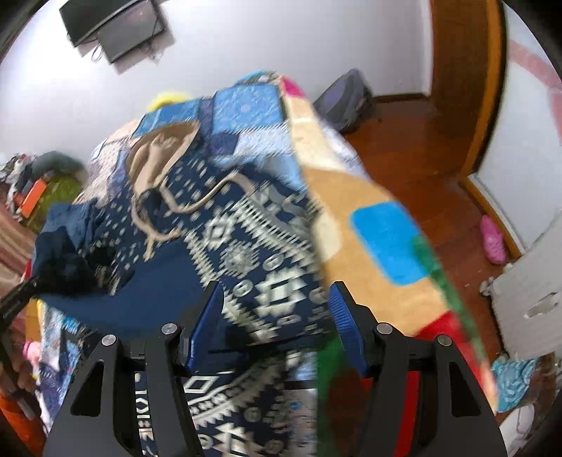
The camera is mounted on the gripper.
How far away does pixel (x=269, y=117) sit from the point where this was shot, in metres? Leave out the unit. 0.535
How far away does pixel (x=317, y=406) sit from the point where this was shot, in metres? Leave out the unit. 0.118
How far away does pixel (x=202, y=401) sit from the point where this was shot, in metres? Leave out the unit. 0.112
How far away does pixel (x=209, y=308) sit from the point where this was shot, in metres? Leave out the unit. 0.091
How far away does pixel (x=262, y=380) sit from the point where this was shot, in metres? Leave out the unit. 0.124
